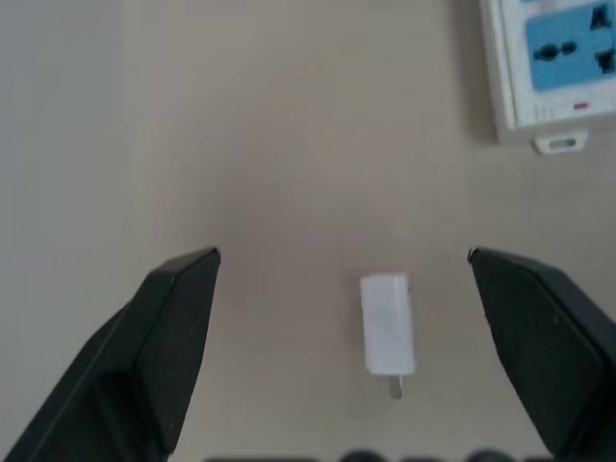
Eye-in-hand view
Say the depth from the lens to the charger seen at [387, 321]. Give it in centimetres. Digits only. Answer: 17.3
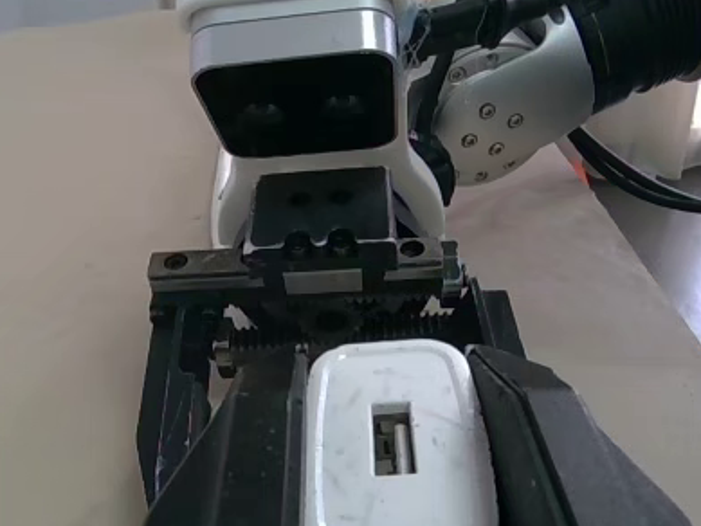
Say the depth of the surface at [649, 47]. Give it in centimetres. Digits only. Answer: 24.6
